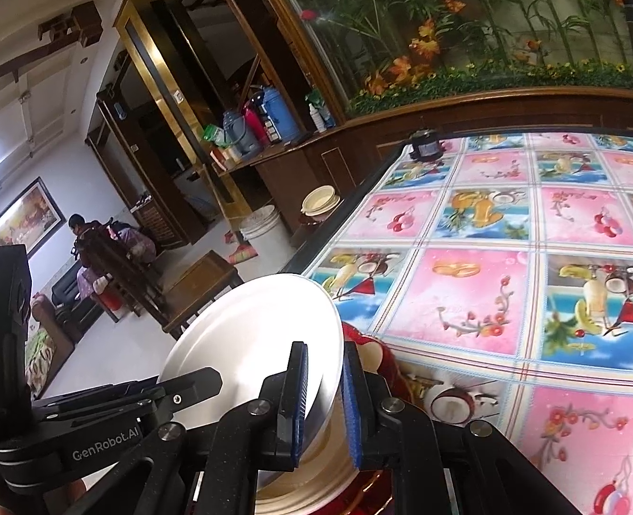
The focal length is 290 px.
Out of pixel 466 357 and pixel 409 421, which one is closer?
pixel 409 421

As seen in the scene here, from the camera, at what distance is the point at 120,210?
406.8 centimetres

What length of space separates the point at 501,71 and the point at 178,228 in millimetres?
3792

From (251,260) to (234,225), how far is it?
328 mm

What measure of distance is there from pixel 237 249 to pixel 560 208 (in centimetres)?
241.5

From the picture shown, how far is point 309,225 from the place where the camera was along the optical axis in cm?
114.9

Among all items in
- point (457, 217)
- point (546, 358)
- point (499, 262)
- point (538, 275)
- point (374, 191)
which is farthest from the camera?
point (374, 191)

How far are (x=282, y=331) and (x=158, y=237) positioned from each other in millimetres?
4415

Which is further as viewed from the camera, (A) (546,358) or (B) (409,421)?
(A) (546,358)

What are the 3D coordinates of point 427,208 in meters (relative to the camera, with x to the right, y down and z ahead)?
(0.160, -0.071, 0.398)

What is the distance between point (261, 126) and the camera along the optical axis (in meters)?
1.787

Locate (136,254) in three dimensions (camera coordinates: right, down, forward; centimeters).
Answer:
(-196.1, -6.2, 275.5)

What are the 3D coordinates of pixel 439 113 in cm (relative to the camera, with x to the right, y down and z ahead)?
(53.2, -63.4, 109.0)

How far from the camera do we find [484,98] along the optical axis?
3.004ft

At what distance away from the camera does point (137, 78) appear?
2.709m

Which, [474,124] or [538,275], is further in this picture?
[474,124]

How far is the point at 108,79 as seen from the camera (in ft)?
7.533

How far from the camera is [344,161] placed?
1509mm

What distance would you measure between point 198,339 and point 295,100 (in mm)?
1588

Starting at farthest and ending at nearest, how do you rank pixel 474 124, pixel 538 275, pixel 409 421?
pixel 474 124 > pixel 538 275 > pixel 409 421

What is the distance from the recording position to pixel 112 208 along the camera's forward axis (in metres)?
3.982

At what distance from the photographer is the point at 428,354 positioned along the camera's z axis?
0.222 meters

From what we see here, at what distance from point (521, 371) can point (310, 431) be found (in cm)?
17.4
